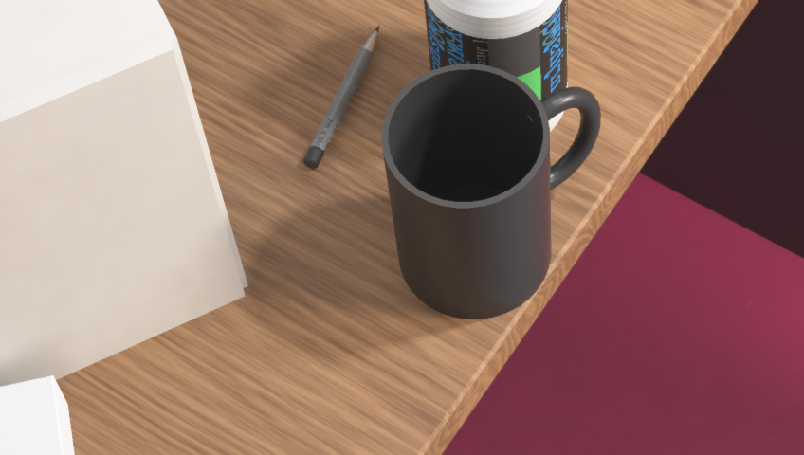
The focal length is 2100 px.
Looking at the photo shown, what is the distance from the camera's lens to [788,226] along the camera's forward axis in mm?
1946

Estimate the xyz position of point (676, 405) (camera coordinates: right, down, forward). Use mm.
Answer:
(250, 162, 1914)

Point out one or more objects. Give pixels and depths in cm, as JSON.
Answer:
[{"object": "pen", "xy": [340, 102], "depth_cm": 108.5}]

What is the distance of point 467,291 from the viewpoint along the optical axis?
1.00 m

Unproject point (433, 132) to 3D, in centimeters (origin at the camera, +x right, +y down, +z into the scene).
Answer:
(1.5, -4.6, 100.6)

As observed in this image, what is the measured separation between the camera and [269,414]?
1.01m

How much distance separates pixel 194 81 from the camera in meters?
1.11

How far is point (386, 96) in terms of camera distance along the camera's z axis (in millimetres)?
1094

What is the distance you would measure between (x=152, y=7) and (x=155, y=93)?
36 mm

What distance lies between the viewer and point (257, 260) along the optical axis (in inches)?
41.44

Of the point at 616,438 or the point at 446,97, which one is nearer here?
the point at 446,97

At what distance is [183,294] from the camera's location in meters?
1.01

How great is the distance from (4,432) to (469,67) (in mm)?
274

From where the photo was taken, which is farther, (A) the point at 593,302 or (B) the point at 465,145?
(A) the point at 593,302

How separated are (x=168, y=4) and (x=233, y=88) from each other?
0.07 metres

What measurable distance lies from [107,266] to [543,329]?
1.03 meters

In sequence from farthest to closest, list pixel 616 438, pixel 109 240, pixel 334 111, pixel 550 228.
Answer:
pixel 616 438, pixel 334 111, pixel 550 228, pixel 109 240

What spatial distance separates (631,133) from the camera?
1.07 metres
